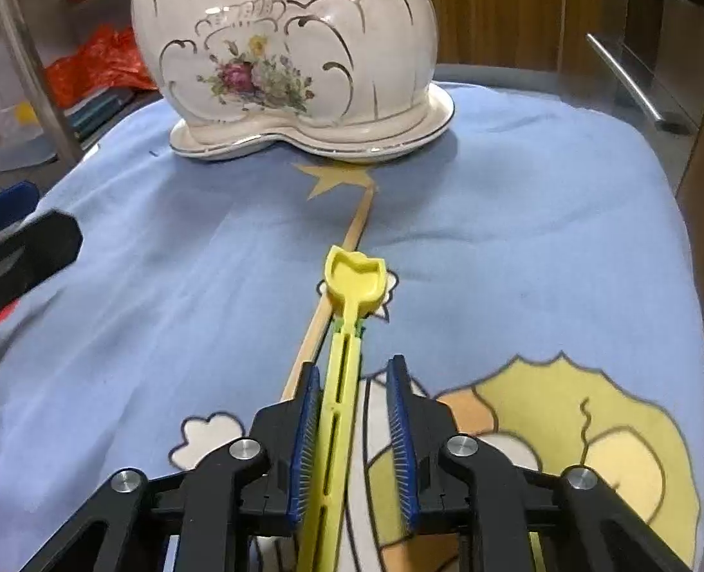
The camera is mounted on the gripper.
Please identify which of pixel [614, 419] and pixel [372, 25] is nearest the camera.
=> Pixel [614, 419].
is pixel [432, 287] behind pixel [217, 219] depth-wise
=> No.
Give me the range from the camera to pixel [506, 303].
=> 14.0 centimeters.
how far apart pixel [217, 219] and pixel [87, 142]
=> 46.2 centimeters.
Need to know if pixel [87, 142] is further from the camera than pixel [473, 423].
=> Yes.
